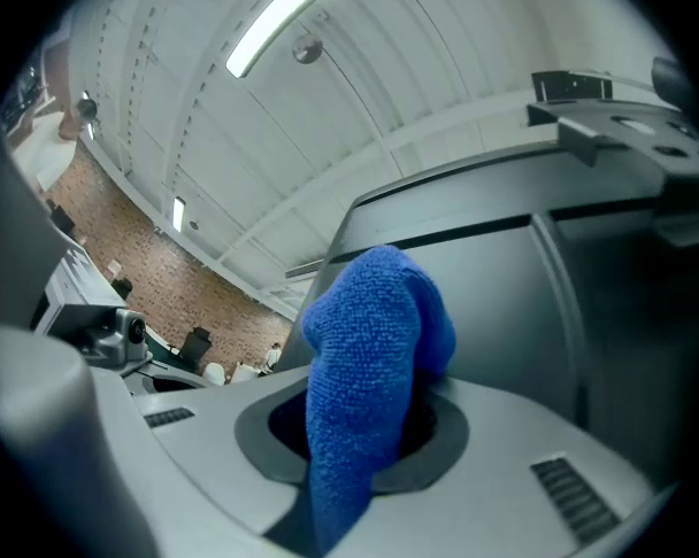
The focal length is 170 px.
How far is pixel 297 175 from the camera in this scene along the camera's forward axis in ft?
5.04

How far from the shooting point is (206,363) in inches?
104.03

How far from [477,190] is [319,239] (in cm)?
223.0

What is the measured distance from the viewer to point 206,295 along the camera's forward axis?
2.92m

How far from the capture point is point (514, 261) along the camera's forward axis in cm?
9.1

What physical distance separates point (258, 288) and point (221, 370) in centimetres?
196.6

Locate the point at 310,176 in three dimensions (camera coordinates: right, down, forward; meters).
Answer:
(-0.384, -1.006, 1.518)

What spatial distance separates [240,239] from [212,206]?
2.237ft

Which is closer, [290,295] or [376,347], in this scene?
[376,347]

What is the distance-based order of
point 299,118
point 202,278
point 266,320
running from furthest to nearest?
point 266,320
point 202,278
point 299,118

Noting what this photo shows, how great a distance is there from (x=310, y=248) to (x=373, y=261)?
250.1 cm

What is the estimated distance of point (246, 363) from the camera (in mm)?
3294

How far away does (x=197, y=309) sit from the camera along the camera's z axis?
272.8 centimetres

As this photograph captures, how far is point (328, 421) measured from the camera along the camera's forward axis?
5.8 centimetres

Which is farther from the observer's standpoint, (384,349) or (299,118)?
(299,118)

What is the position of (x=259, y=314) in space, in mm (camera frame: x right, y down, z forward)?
(-2120, 830, 3778)

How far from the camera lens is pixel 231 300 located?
332.5cm

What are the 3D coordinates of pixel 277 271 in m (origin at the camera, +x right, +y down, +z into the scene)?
(-1.388, -0.140, 3.199)

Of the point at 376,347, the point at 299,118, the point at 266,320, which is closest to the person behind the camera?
the point at 376,347

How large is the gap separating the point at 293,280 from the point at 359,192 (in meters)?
1.79

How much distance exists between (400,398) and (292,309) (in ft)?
14.81

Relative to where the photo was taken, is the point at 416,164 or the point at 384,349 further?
the point at 416,164

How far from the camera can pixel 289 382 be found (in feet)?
0.24
